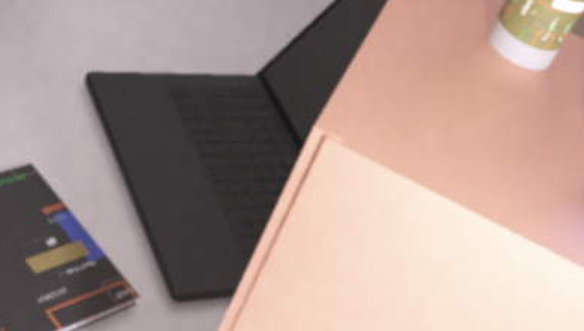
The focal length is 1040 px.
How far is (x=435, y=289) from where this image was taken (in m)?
0.56

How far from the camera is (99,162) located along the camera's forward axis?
1.04 meters

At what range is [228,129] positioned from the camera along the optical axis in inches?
44.49

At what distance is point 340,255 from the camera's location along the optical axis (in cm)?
56.6

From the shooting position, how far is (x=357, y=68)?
58.5cm

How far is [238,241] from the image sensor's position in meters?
1.01

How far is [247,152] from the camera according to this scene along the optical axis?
1113 mm

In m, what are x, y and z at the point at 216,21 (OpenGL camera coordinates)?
(-0.094, 0.180, -1.302)

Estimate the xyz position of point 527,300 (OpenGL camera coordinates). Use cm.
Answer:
(12.4, -7.1, -54.2)

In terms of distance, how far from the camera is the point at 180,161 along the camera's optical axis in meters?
1.07

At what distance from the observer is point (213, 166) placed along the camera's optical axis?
107.6 centimetres
